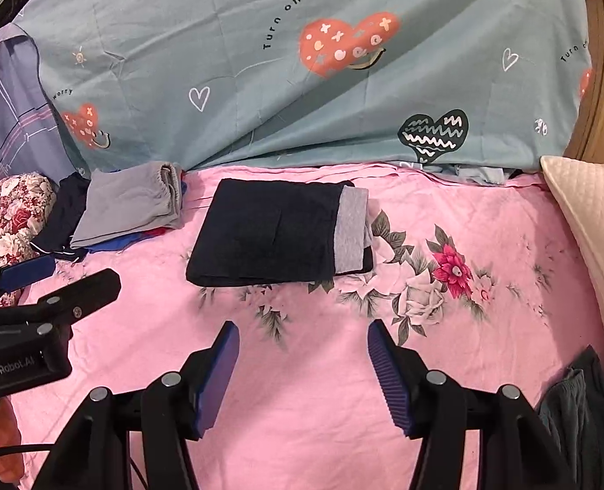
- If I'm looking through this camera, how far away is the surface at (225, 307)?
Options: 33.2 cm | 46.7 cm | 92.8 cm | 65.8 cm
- 33.2 cm
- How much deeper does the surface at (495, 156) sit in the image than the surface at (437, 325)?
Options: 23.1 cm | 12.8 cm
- 12.8 cm
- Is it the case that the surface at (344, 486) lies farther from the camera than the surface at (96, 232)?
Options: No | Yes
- No
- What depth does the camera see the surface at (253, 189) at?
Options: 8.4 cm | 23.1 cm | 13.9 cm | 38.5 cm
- 38.5 cm
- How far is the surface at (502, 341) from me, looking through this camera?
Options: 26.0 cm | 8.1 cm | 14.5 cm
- 26.0 cm
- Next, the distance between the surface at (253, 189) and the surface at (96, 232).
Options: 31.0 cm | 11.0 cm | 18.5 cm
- 31.0 cm
